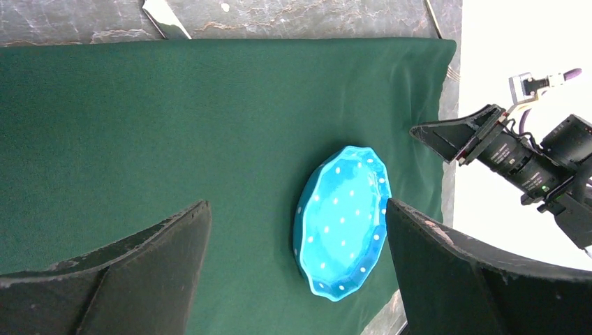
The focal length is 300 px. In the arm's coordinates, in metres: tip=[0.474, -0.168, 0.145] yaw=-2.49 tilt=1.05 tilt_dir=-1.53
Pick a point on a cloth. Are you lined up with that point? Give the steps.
Cloth: at (151, 125)
Spot straight below the gripper: (184, 182)
Gap right in the image ≈ -0.025 m
Gap up in the image ≈ 0.043 m
Image right, in the arm's axes = (cos(yaw), sin(yaw)) = (cos(-2.49), sin(-2.49)) = (-0.795, -0.606)
Image up, in the arm's axes = (-sin(yaw), cos(yaw)) = (0.606, -0.795)
Move = gap right · image right + gap up · image up = -0.025 · (-0.795, -0.606) + 0.043 · (0.606, -0.795) = (0.046, -0.019) m
New position = tip + move = (0.474, -0.168) + (0.046, -0.019) = (0.520, -0.187) m
Length of the move = √(0.046² + (-0.019)²) = 0.050 m
Lined up (within 0.02 m)? 0.050 ≥ 0.02, so no
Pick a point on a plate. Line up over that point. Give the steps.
Plate: at (340, 225)
Spot straight below the gripper: (184, 182)
Gap right in the image ≈ 0.204 m
Gap up in the image ≈ -0.077 m
Image right, in the arm's axes = (cos(yaw), sin(yaw)) = (cos(-2.49), sin(-2.49)) = (-0.795, -0.606)
Image up, in the arm's axes = (-sin(yaw), cos(yaw)) = (0.606, -0.795)
Move = gap right · image right + gap up · image up = 0.204 · (-0.795, -0.606) + (-0.077) · (0.606, -0.795) = (-0.209, -0.062) m
New position = tip + move = (0.474, -0.168) + (-0.209, -0.062) = (0.265, -0.230) m
Length of the move = √((-0.209)² + (-0.062)²) = 0.218 m
Lined up before the move (within 0.02 m)? 0.218 ≥ 0.02, so no
